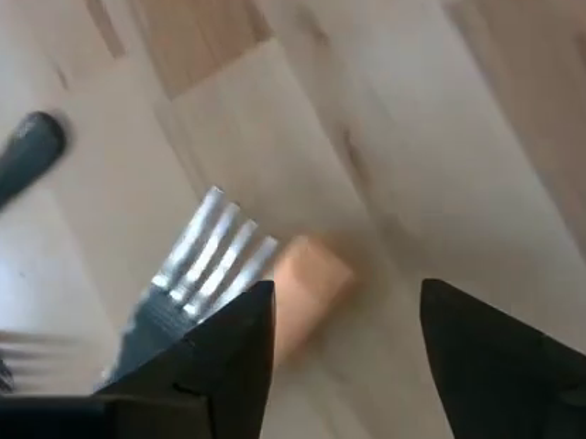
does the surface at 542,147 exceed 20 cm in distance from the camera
No.

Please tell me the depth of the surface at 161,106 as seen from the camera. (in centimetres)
14.5 cm.

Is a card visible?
No.

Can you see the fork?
Yes.

